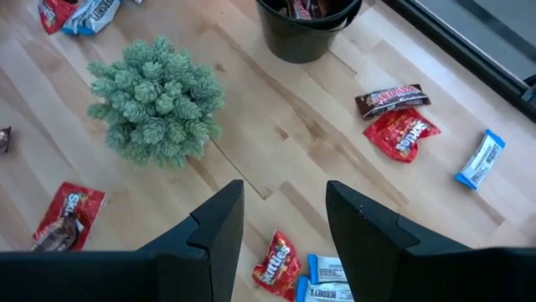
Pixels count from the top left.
The depth of the black bucket is 0.345 metres.
The span of the dark brown candy near 380,101 from edge to edge is 0.031 metres.
Measured end to end, the dark brown candy near 380,101 is approximately 0.090 metres.
